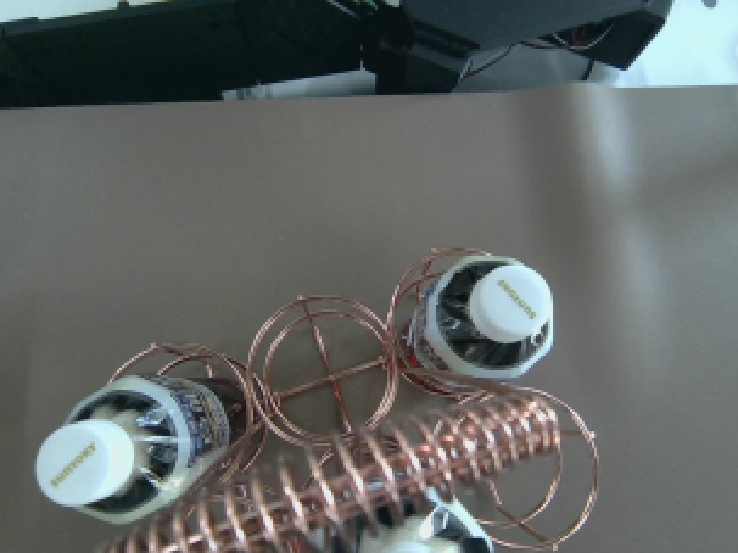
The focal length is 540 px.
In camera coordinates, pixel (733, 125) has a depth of 48.5 cm.
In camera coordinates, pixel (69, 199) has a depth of 44.4 cm.
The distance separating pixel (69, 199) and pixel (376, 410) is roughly 30.6 cm.
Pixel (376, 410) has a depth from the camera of 41.1 cm.
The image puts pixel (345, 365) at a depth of 42.3 cm.
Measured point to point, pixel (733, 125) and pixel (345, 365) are 41.3 cm apart.
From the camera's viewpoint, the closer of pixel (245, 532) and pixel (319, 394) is pixel (245, 532).
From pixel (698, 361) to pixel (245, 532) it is 40.2 cm.
